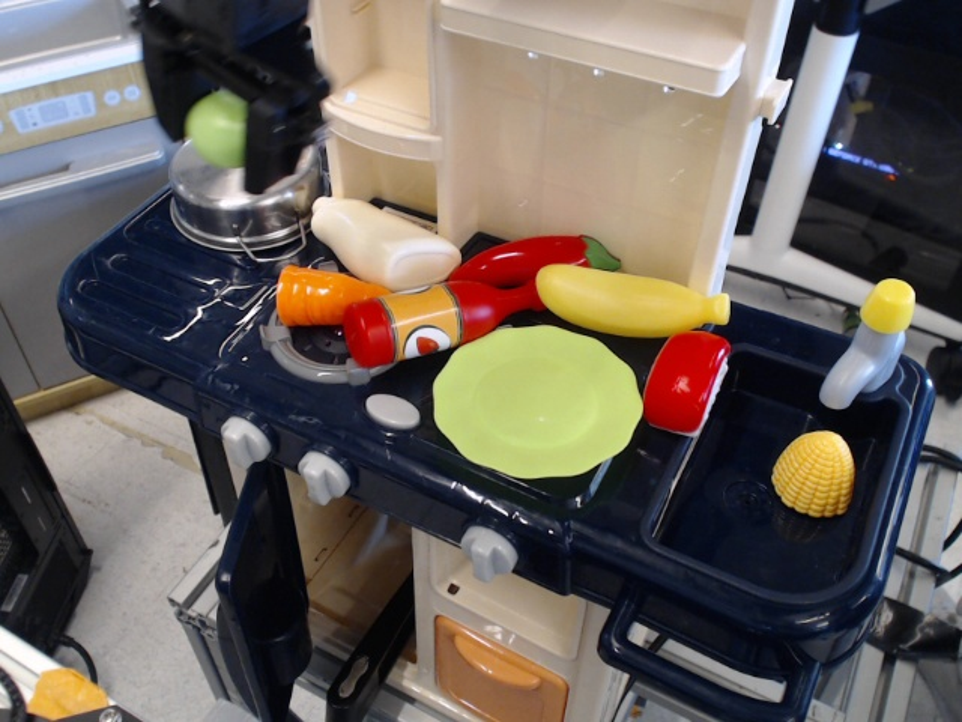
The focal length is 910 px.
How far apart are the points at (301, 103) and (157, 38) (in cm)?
6.6
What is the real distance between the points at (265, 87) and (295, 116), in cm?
2.0
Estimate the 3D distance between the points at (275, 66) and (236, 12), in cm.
2.4
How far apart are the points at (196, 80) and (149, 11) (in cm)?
3.3
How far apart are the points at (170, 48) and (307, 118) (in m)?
0.07
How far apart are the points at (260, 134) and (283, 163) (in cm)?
3.4
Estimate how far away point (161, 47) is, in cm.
37.7
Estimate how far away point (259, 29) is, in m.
0.36
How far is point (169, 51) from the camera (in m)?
0.38
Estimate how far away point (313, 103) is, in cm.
36.2
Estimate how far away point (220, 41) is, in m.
0.36
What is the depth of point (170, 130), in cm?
40.8
